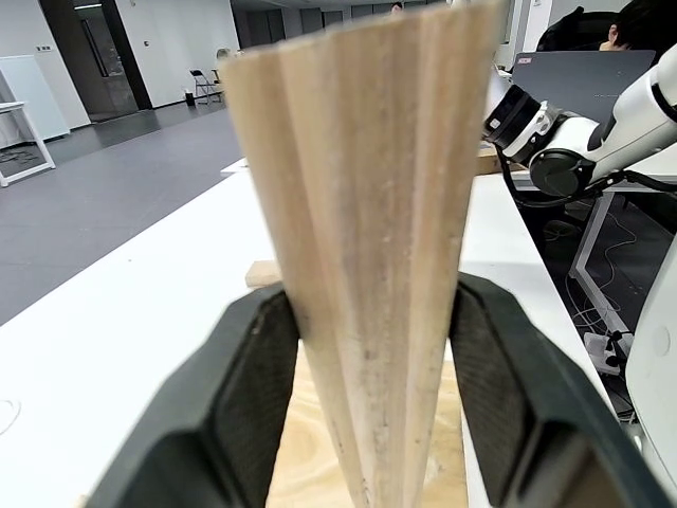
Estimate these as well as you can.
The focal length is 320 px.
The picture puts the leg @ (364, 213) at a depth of 0.062m.
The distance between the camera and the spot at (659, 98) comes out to 0.282m.
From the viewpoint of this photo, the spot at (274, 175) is 0.063m away.
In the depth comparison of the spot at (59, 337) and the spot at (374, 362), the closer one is the spot at (374, 362).
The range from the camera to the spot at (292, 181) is 0.062m.
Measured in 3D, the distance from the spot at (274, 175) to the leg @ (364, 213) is 0.019m.
